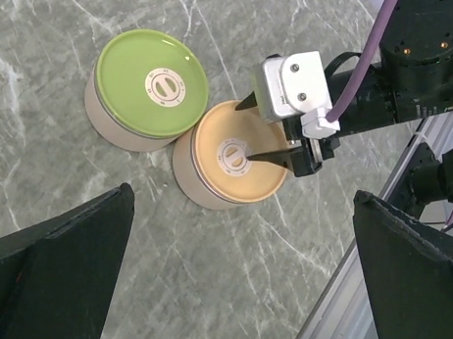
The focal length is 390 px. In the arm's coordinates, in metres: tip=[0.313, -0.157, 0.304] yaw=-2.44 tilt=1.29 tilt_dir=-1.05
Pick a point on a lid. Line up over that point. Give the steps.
Lid: pixel (151, 80)
Where the gripper would land: (96, 254)
Offset right in the picture ≈ 0.014 m
Offset up in the picture ≈ 0.167 m
Picture right, in the arm's axes = (cos(yaw), sin(yaw)) = (cos(-2.44), sin(-2.44)) = (-0.764, -0.645)
Picture up, in the arm's axes = (-sin(yaw), cos(yaw)) = (0.645, -0.764)
Move = offset right * picture right + offset up * picture up = 0.014 * (-0.764, -0.645) + 0.167 * (0.645, -0.764) = (0.097, -0.137) m
Goal = tip + move = (0.313, -0.157) + (0.097, -0.137) = (0.410, -0.294) m
Distance to move = sqrt(0.097^2 + (-0.137)^2) = 0.168 m
Already lined up (within 0.02 m)? 0.168 >= 0.02, so no
